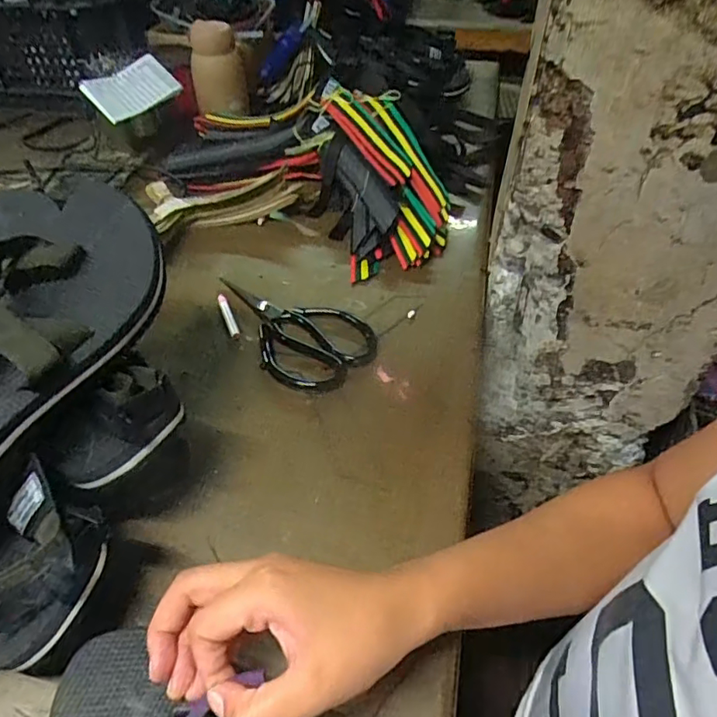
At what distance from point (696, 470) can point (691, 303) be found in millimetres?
176

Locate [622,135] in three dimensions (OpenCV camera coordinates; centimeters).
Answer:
(18.0, -15.2, 37.2)

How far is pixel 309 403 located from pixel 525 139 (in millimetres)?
269

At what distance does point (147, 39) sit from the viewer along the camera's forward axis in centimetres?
89.8

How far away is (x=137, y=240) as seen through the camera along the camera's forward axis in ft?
1.13

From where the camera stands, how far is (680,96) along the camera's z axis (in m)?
0.35

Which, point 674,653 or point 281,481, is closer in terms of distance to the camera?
point 674,653

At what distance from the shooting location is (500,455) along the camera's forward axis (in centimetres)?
66.1

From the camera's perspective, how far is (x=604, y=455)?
2.021ft

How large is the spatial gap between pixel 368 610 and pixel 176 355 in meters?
0.32

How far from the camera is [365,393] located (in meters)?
0.47

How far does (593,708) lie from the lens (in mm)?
258

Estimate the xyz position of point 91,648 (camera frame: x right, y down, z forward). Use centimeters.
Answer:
(-14.3, 15.5, 29.1)

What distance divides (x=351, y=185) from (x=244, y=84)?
14.06 inches

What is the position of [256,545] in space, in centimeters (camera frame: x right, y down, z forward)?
(-7.0, 12.8, 37.2)

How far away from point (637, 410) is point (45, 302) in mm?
534

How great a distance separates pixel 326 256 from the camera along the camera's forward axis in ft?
2.00

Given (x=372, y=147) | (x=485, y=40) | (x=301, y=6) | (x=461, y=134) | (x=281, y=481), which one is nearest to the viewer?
(x=281, y=481)

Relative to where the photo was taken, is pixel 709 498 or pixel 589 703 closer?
pixel 709 498

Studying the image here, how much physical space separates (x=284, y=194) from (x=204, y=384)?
281mm

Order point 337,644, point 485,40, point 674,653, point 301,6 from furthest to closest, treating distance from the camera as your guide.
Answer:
point 485,40 > point 301,6 > point 337,644 > point 674,653

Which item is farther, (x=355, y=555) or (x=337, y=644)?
(x=355, y=555)

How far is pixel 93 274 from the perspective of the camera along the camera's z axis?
35.4cm
